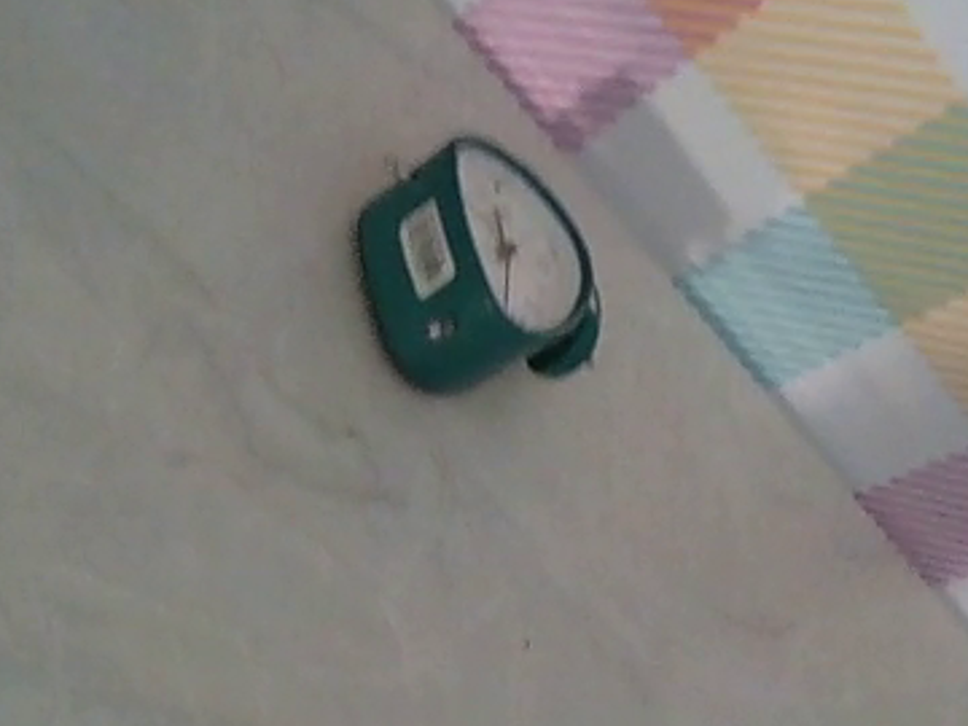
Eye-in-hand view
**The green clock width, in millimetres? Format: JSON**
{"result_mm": 94}

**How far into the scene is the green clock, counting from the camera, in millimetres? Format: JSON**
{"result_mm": 377}

